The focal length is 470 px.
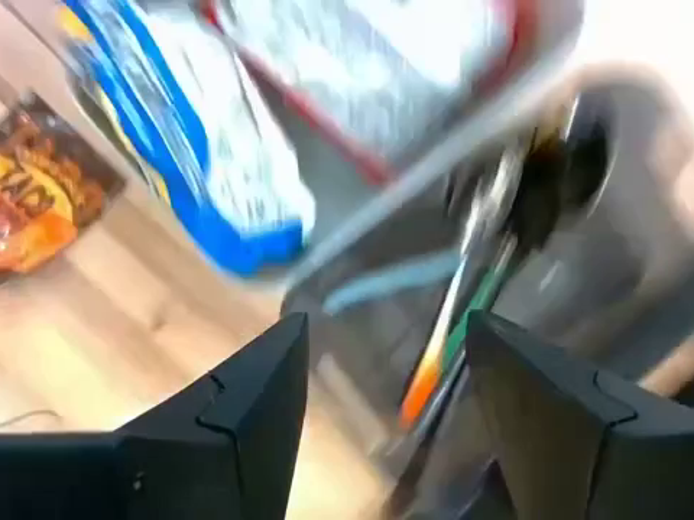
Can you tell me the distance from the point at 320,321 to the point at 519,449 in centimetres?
21.5

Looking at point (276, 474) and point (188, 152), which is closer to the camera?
point (276, 474)

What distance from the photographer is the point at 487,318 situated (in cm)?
9.9

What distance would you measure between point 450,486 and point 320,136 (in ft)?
0.770

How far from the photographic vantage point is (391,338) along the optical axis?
0.956ft

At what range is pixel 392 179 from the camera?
25.6 centimetres

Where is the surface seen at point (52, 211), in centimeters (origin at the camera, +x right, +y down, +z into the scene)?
(-17.5, -2.9, 28.0)

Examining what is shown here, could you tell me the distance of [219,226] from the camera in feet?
0.529

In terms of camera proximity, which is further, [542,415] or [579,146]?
[579,146]

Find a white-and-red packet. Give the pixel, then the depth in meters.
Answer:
(385,58), 0.219 meters

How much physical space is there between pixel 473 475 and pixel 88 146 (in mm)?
315

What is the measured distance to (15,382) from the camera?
0.305m

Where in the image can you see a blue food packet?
[206,159]

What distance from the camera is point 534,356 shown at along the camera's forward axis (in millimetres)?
79

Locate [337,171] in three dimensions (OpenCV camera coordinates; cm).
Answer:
(-0.5, -4.9, 26.1)

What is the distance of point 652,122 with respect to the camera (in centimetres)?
26.4

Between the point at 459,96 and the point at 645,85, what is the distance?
4.78 inches

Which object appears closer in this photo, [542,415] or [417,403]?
[542,415]

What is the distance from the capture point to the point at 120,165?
280mm
